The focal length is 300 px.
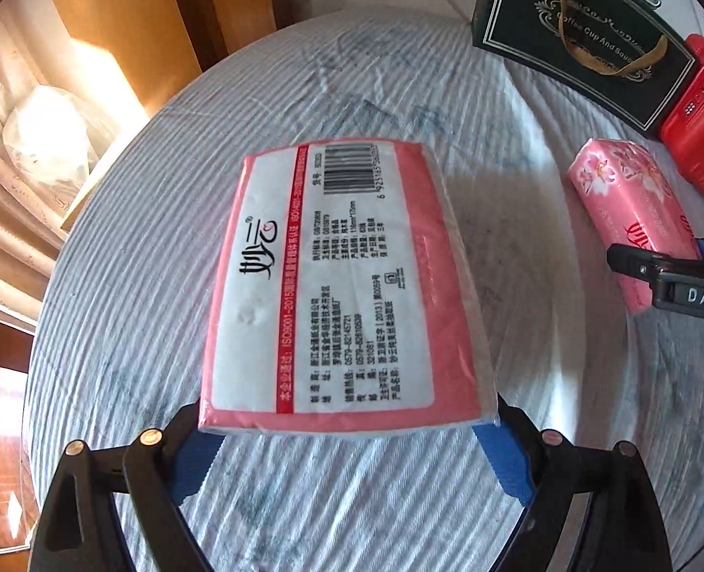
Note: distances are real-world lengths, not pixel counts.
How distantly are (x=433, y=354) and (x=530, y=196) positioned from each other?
0.479ft

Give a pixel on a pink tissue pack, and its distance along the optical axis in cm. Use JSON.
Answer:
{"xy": [339, 283], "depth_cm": 8.8}

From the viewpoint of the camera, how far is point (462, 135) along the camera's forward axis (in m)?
0.182

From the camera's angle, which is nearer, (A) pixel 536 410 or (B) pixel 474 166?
(A) pixel 536 410

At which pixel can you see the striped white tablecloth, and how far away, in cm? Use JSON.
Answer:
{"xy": [154, 264], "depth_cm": 15.5}

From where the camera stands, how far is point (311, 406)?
7.3 cm

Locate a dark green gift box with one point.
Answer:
(580, 38)

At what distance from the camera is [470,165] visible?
0.564 feet

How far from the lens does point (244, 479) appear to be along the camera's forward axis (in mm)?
115

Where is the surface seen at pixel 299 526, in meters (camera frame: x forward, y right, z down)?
(0.107, -0.024, 0.113)

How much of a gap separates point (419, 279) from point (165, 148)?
228mm

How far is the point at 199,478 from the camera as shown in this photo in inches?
2.71

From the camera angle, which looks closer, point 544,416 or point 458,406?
point 458,406

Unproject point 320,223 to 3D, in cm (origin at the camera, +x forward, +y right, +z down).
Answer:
(9.8, -1.0, -2.1)

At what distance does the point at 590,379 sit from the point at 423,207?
0.134 m

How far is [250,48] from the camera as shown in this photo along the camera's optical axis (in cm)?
24.7

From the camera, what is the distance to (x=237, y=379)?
3.05 inches

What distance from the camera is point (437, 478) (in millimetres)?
114

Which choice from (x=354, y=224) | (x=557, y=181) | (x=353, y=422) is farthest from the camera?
(x=557, y=181)
